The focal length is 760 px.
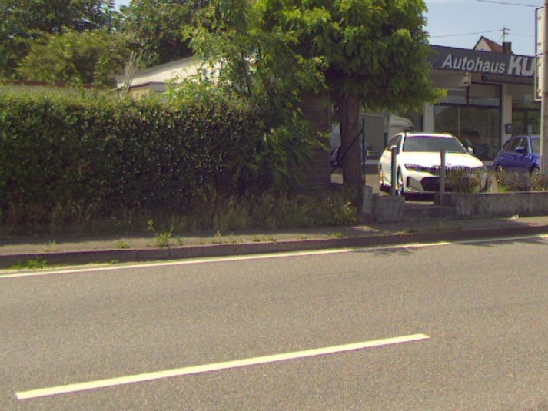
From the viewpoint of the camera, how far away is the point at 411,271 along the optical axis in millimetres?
8163

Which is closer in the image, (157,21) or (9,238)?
(9,238)

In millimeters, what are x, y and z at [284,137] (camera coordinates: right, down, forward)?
(175, -1080, 12462)

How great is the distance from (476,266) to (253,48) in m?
5.01

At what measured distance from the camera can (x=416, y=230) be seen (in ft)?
36.1

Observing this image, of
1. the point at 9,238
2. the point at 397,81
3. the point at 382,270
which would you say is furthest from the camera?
the point at 397,81

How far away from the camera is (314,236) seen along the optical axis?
401 inches

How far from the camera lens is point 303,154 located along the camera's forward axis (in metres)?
12.8

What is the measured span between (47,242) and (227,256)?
2103 mm

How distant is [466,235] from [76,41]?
71.2 feet

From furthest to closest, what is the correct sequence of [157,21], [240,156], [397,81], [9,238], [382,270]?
[157,21] > [397,81] > [240,156] > [9,238] > [382,270]

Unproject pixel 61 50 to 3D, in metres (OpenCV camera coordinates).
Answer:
(-7.86, -5.51, 27.76)

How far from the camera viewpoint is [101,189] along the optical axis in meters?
10.6

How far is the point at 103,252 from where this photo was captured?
8.94m

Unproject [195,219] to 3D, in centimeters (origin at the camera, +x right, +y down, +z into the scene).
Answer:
(-111, 17, 1092)

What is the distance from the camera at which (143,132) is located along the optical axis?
10459mm

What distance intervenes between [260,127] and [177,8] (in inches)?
1387

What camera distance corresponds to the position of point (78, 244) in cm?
894

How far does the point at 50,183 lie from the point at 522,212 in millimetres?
8012

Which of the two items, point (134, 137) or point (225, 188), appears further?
point (225, 188)

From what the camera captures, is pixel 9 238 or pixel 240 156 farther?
pixel 240 156

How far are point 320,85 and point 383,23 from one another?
144 cm

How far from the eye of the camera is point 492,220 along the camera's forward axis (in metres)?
11.7
